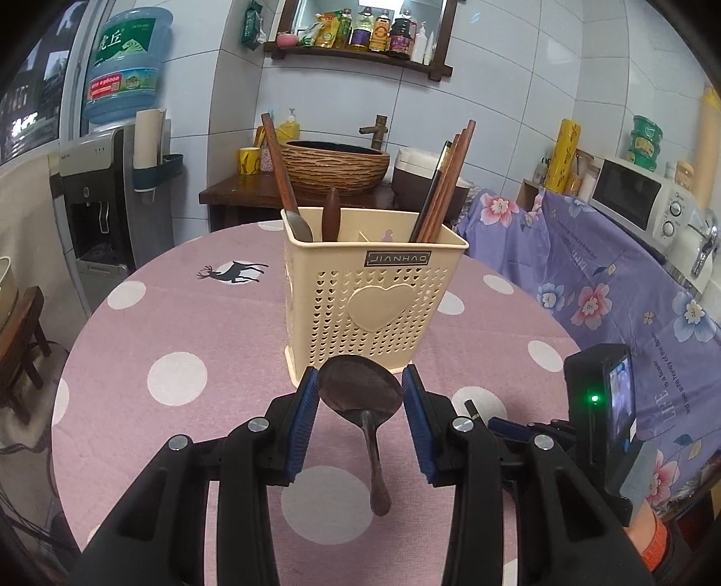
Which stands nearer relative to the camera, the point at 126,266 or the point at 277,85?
the point at 126,266

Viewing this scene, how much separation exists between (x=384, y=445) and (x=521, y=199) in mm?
1345

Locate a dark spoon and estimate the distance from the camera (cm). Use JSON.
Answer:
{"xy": [359, 396], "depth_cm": 11.0}

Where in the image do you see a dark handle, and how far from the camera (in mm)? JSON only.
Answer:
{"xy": [331, 216], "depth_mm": 212}

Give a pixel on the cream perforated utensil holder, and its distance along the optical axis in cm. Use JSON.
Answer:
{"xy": [374, 293], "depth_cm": 20.4}

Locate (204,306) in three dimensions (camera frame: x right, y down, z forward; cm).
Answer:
(-20.4, 0.5, 31.9)

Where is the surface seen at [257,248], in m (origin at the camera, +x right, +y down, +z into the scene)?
(-0.185, -0.096, 0.462)

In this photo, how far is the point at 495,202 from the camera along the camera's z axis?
0.760 m

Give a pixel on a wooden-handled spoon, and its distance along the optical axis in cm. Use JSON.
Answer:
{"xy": [282, 171], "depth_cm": 18.5}

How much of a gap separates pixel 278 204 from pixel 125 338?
597mm

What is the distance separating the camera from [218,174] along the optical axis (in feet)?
2.623

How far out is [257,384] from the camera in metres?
0.248

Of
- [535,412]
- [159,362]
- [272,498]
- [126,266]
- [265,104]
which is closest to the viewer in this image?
[272,498]

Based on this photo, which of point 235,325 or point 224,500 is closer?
point 224,500

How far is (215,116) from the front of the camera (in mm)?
647

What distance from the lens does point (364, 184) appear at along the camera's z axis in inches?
31.44

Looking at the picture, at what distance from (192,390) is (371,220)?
23.6 cm

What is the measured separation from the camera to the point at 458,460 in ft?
0.214

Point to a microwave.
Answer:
[640, 203]

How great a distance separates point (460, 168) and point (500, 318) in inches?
10.95

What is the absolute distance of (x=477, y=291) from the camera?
0.470 m

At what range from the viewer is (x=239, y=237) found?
48.4 centimetres

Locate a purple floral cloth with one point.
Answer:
(609, 279)
